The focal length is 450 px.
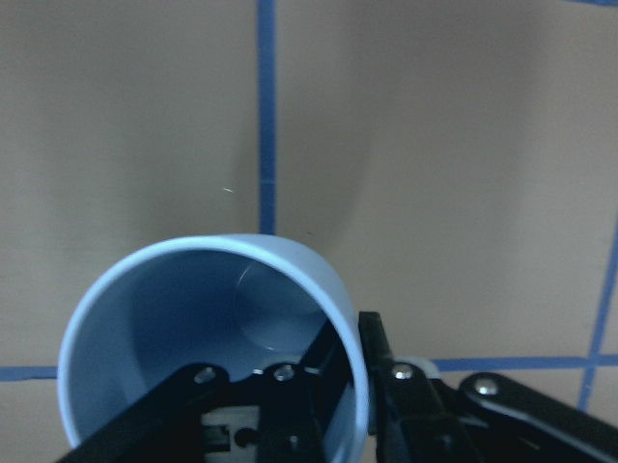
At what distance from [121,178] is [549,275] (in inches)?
10.62

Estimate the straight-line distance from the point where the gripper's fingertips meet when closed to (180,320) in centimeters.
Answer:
7.0

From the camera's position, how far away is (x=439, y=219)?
11.24 inches

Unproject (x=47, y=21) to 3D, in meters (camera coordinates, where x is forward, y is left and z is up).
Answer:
(0.206, 0.123, 0.096)

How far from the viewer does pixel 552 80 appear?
10.85 inches

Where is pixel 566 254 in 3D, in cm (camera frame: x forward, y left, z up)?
(29.7, -16.4, -1.6)

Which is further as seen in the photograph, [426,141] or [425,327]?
[425,327]

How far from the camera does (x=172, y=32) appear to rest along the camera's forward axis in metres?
0.22

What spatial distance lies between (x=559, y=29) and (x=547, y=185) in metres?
0.09

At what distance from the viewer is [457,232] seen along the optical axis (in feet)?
0.94

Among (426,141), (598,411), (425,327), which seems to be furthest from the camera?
(598,411)

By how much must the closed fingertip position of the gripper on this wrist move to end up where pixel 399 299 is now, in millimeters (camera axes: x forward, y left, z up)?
(135, -42, -7)

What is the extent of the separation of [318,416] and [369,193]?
0.21m

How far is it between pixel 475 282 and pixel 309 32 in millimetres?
184

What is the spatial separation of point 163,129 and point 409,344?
7.95 inches

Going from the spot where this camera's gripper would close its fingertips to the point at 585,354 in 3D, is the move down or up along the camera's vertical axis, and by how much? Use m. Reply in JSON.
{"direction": "down", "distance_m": 0.048}

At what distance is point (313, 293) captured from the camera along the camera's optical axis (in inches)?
5.01

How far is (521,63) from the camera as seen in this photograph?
273mm

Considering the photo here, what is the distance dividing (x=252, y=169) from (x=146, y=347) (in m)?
0.12

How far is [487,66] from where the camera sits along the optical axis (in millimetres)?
272

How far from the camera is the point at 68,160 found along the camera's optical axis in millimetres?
225

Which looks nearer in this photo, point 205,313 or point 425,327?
point 205,313

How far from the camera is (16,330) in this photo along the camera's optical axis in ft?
0.79

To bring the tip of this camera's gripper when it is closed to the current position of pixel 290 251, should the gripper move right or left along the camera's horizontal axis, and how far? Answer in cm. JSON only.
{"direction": "left", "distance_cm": 2.2}

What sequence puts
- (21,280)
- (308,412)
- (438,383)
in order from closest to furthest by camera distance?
1. (308,412)
2. (438,383)
3. (21,280)

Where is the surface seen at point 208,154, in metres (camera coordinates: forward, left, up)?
(0.245, 0.059, 0.041)
